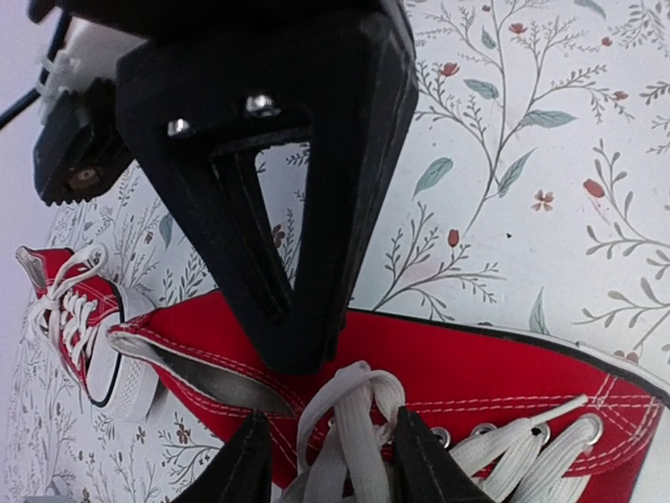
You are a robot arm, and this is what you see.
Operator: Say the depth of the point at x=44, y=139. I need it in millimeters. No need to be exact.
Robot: 96
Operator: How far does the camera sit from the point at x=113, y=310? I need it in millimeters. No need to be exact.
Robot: 195
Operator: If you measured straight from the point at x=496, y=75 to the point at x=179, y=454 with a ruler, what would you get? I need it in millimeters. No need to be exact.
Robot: 292
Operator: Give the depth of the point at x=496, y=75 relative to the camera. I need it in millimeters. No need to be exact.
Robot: 169
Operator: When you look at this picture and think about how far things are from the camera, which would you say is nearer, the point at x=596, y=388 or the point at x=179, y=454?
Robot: point at x=596, y=388
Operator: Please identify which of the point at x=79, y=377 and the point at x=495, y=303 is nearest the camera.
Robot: point at x=495, y=303
